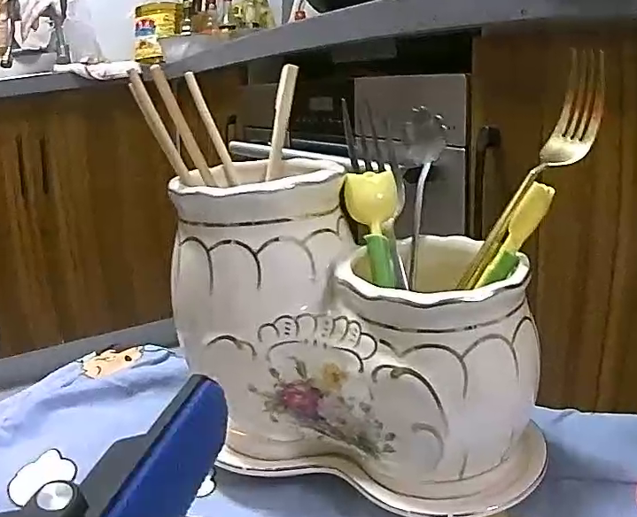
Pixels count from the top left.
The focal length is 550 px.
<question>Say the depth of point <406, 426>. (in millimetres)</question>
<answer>Approximately 199 mm</answer>
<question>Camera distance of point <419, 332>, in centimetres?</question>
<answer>Approximately 19.3 cm</answer>
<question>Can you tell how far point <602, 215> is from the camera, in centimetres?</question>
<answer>Approximately 39.6 cm</answer>
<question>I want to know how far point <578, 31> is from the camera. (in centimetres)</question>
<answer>Approximately 37.7 cm</answer>
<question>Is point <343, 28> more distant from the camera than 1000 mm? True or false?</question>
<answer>False</answer>
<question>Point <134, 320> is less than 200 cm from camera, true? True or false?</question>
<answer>True</answer>
